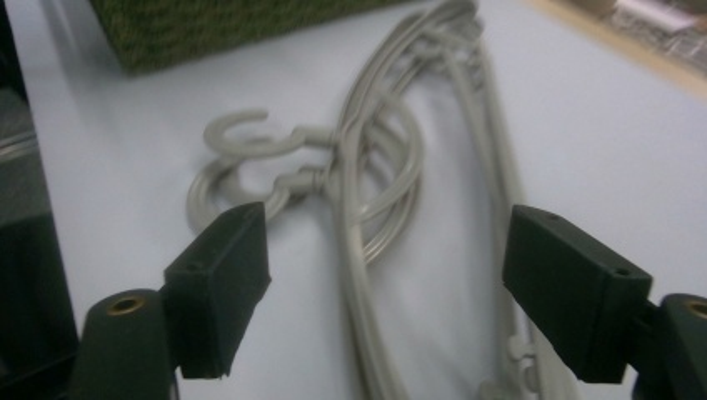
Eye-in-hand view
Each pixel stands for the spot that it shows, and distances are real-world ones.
Say how far pixel (309, 355) is from pixel (324, 179).
10.6 cm.
Depth comparison between pixel (95, 145) and pixel (309, 355): which is farther?
Pixel (95, 145).
Measure pixel (95, 145) to pixel (205, 242), straight line.
23.1 cm.
Tell me the distance between the camera and pixel (706, 250).
22.3 cm.
Estimate the distance between the camera and pixel (324, 179).
23.3 cm.
nearer the camera? pixel (119, 132) or pixel (586, 365)
Pixel (586, 365).
How far back from the lens is pixel (205, 242)?
7.9 cm.
